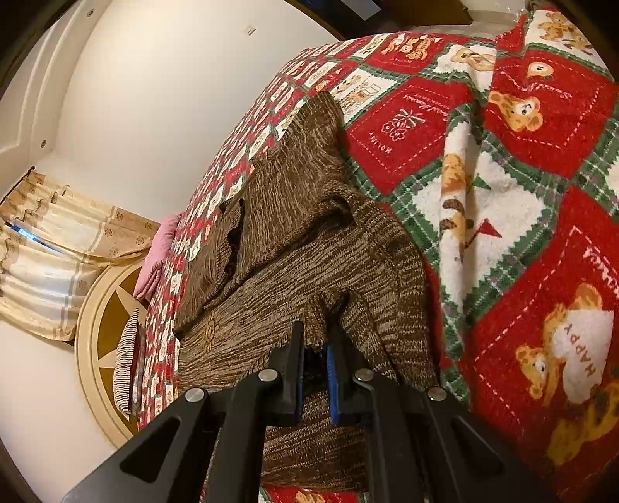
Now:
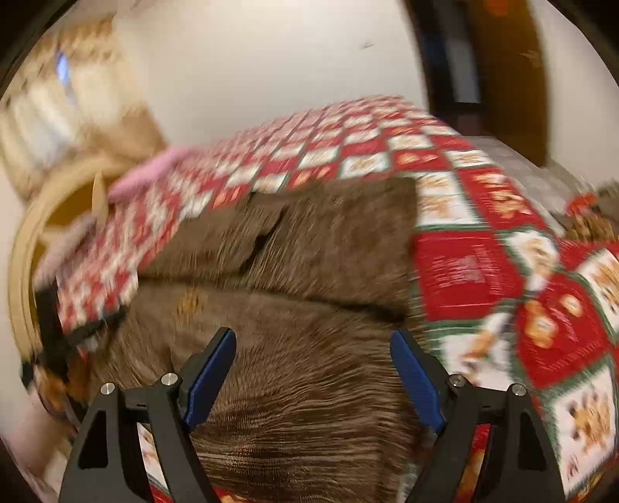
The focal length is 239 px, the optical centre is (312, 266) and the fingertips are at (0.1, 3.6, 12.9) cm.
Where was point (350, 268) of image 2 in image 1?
[296, 202]
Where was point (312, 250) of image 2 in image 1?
[269, 212]
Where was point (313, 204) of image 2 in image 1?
[259, 178]
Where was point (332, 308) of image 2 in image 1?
[296, 248]
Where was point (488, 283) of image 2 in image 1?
[431, 117]
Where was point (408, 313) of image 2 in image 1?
[358, 203]
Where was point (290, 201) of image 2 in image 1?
[245, 190]
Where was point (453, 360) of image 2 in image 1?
[435, 214]
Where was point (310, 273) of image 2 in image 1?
[271, 232]
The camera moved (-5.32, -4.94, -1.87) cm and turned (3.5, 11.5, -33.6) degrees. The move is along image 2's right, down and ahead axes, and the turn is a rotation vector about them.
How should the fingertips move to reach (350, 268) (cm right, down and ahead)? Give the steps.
Match in image 1: (296, 202)
Lens distortion: small
With the camera's turn undone = (296, 202) rotated by (-3.5, -11.5, 33.6) degrees = (285, 204)
Disparity in x = 285 - 350 = -65 px
Pixels from centre = 285 - 312 = -27 px
Depth = (focal length * move right - pixels from centre * move ahead) / disparity = (239 * (-5.32) - (-27) * (-1.87)) / (-65) = (-1271.48 - 50.49) / (-65) = -1321.97 / (-65) = 20.3 cm
Right of the camera = (x - centre x) * depth / focal length = (350 - 312) * 20.3 / 239 = 3.2 cm
Down from the camera = (y - centre y) * depth / focal length = (268 - 266) * 20.3 / 239 = 0.2 cm
From the fingertips = (right, down, depth) - fingertips = (3.2, 0.2, 20.3) - (0.1, 3.6, 12.9) = (3.1, -3.4, 7.4) cm
Would the fingertips close on that exact spot? no
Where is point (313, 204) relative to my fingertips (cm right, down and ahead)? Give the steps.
Match in image 1: (259, 178)
Lens distortion: small
With the camera's turn undone = (259, 178) rotated by (-3.5, -11.5, 33.6) degrees = (267, 162)
Disparity in x = 267 - 313 = -46 px
Pixels from centre = 267 - 312 = -45 px
Depth = (focal length * move right - pixels from centre * move ahead) / disparity = (239 * (-5.32) - (-45) * (-1.87)) / (-46) = (-1271.48 - 84.15) / (-46) = -1355.63 / (-46) = 29.5 cm
Right of the camera = (x - centre x) * depth / focal length = (313 - 312) * 29.5 / 239 = 0.1 cm
Down from the camera = (y - centre y) * depth / focal length = (204 - 266) * 29.5 / 239 = -7.7 cm
From the fingertips = (right, down, depth) - fingertips = (0.1, -7.7, 29.5) - (0.1, 3.6, 12.9) = (0.0, -11.3, 16.6) cm
Would the fingertips close on that exact spot? no
